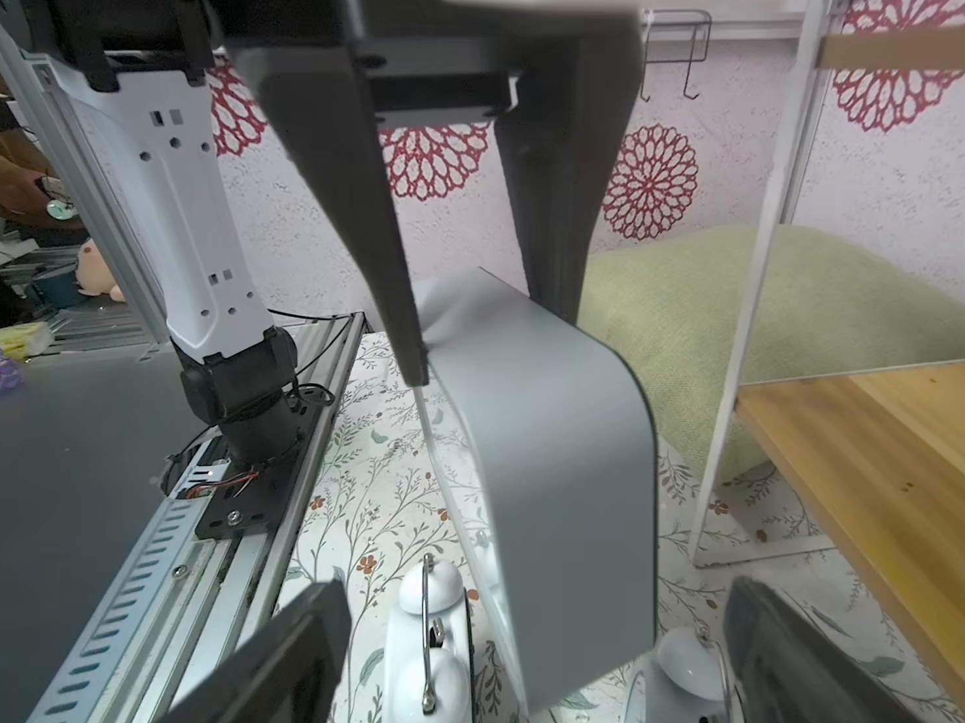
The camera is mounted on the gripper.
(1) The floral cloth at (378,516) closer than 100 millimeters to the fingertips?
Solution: Nope
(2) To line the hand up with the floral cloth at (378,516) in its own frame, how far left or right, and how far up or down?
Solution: Left 150 millimeters, down 216 millimeters
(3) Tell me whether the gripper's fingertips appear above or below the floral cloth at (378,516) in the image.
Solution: Below
